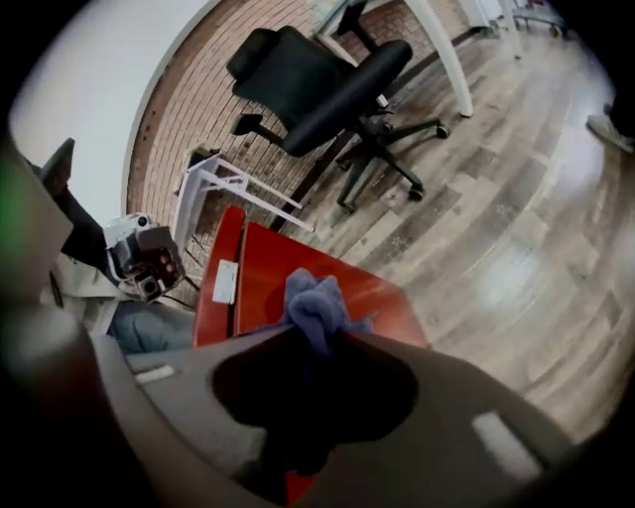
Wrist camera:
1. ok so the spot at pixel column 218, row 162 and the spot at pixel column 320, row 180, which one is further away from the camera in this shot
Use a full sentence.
Of the spot at pixel column 218, row 162 and the spot at pixel column 320, row 180, the one farther from the camera is the spot at pixel column 320, row 180.
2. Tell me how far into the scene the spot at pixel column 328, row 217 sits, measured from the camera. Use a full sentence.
The spot at pixel column 328, row 217 lies at roughly 36.4 in from the camera.
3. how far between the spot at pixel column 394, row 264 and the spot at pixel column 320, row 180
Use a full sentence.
The spot at pixel column 394, row 264 and the spot at pixel column 320, row 180 sit about 36.7 in from each other.
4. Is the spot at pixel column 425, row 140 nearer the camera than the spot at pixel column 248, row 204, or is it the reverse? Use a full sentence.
Between the spot at pixel column 425, row 140 and the spot at pixel column 248, row 204, the lens is nearest to the spot at pixel column 425, row 140.
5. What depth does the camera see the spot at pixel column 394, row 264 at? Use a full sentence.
The estimated depth of the spot at pixel column 394, row 264 from the camera is 21.0 in.
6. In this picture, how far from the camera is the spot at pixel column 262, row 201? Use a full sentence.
The spot at pixel column 262, row 201 is at a depth of 30.0 in.
